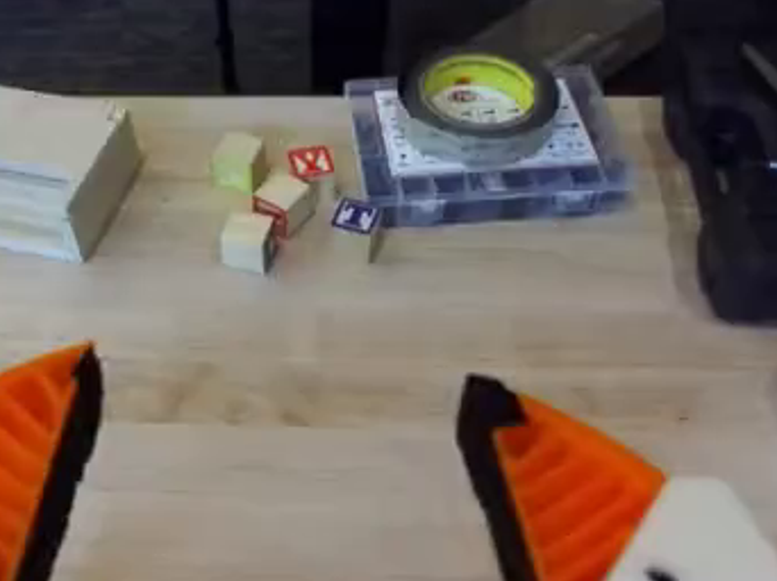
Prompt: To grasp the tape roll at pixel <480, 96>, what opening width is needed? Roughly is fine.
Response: Around 105 mm across.

